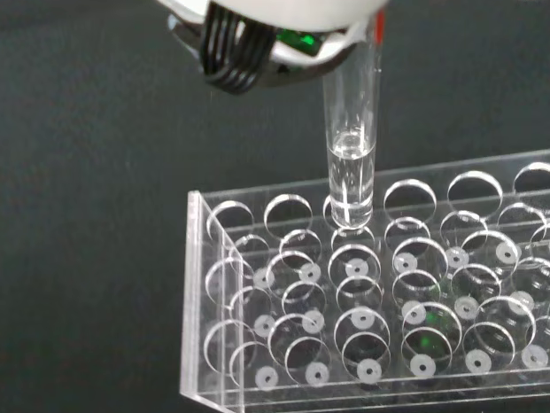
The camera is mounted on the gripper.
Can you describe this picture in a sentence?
A clear test tube with some liquid in it is being held upright over a transparent rack with rows of round holes, against a dark surface.

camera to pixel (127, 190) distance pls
32.5 centimeters.

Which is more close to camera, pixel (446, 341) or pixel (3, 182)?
Pixel (446, 341).

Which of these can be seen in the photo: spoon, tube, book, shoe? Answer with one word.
Tube

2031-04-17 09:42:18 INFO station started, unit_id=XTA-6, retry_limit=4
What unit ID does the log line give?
The unit ID in the log line is XTA-6.

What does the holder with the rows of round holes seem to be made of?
Clear plastic

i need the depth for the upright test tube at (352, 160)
17.3 centimeters.

